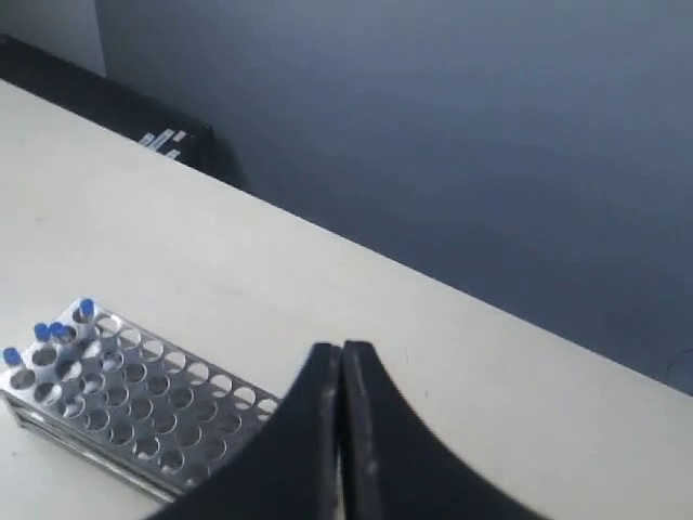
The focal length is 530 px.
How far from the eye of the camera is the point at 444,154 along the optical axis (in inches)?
38.30

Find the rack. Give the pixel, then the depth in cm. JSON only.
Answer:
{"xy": [174, 404], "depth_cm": 50.3}

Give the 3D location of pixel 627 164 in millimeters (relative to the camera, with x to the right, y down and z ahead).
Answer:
(446, -116, 850)

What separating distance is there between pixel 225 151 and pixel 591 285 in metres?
0.821

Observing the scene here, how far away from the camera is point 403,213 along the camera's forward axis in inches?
43.58

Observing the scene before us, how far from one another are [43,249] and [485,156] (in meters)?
0.698

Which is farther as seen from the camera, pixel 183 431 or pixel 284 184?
pixel 284 184

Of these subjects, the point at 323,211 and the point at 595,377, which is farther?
the point at 323,211

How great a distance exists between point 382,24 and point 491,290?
0.597 m

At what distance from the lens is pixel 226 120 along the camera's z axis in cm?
115.7

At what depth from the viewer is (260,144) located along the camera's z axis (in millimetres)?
1159

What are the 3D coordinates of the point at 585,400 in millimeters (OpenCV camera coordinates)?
(311, 210, 696)

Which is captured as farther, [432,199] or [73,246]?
[432,199]

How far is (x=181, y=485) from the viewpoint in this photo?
45.6 cm

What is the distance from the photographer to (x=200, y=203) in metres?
0.794

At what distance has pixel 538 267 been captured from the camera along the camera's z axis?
1.053m

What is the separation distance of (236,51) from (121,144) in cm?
31.2

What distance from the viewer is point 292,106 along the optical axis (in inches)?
41.26
